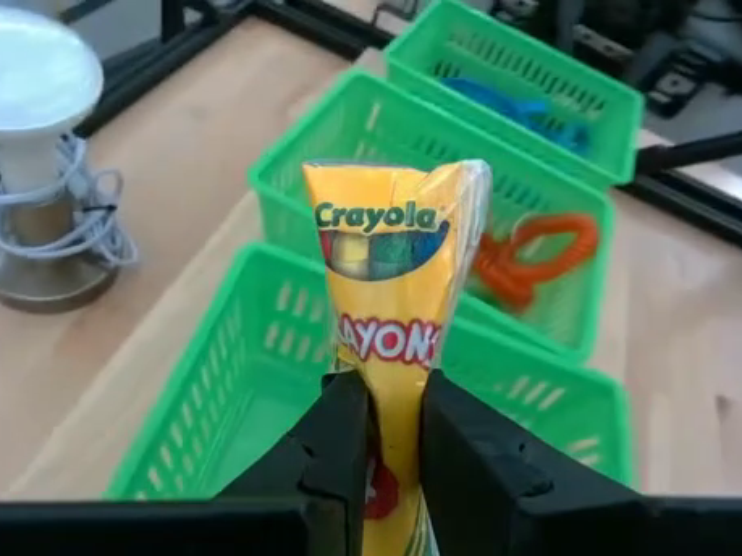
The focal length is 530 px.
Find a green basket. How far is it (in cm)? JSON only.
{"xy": [455, 46], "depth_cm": 34.9}
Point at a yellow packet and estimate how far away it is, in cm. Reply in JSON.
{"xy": [400, 215], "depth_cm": 10.2}
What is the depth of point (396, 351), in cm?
9.9
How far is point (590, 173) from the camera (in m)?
0.265
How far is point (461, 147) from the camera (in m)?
0.269
